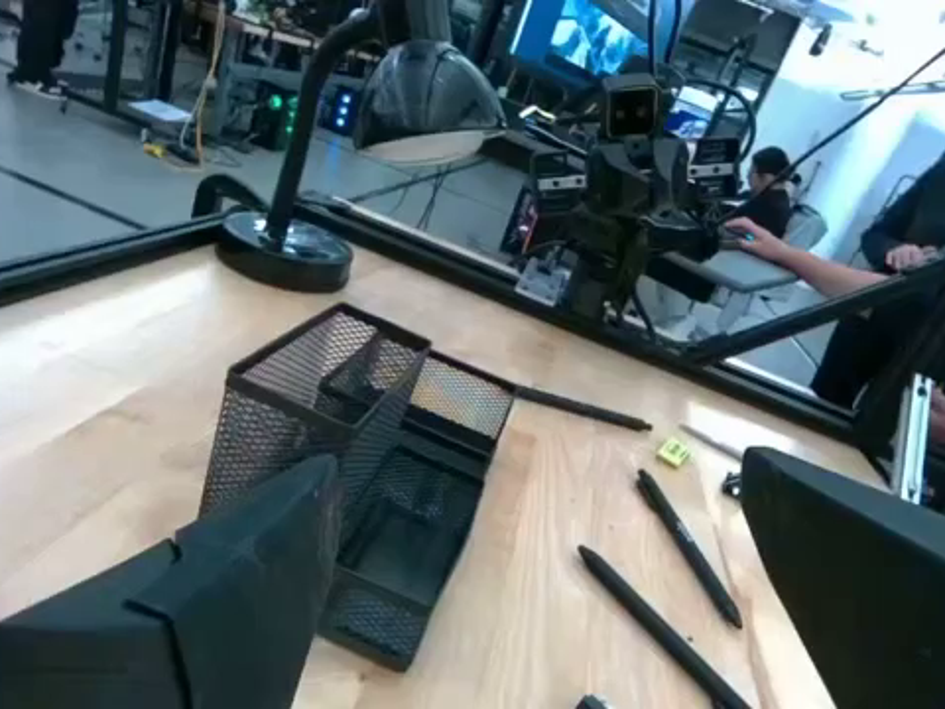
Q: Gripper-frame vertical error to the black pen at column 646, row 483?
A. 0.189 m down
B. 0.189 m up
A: A.
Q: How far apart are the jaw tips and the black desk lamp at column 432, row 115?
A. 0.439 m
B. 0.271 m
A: A.
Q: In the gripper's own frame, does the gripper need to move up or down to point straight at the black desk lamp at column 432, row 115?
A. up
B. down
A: A.
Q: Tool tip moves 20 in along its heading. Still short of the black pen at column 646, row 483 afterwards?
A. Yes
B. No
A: B.
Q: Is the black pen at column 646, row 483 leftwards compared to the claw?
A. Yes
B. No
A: B.
